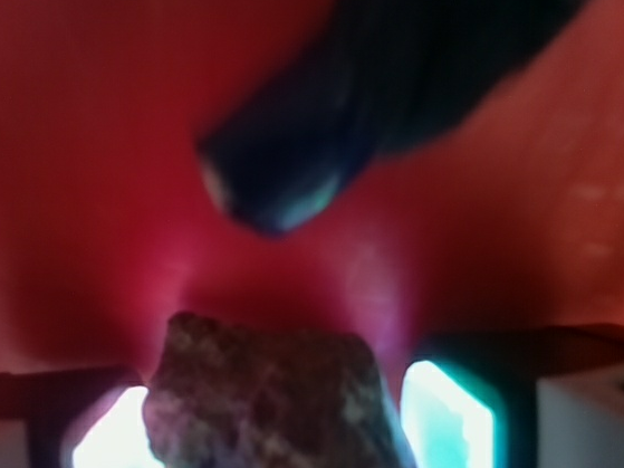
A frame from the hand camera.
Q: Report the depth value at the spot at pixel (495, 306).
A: 73 mm
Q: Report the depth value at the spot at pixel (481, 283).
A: 69 mm
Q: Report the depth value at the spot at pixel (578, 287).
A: 74 mm
